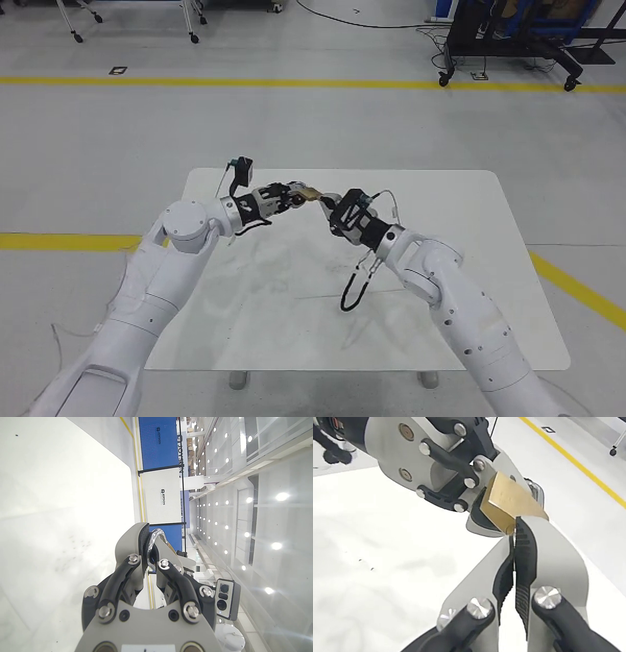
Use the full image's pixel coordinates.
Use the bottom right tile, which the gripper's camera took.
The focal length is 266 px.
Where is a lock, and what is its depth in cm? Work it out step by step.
Pixel: (511, 502)
Edges: (494, 524), (526, 491)
Span in the image = √((526 − 494)² + (524 − 491)²) = 46 px
True span ≈ 3.2 cm
Distance = focal length × true span ÷ span in the image = 266 × 3.2 ÷ 46 = 18.5 cm
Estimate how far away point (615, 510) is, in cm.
202.5
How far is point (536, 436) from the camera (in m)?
2.550
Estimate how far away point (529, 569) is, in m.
0.101
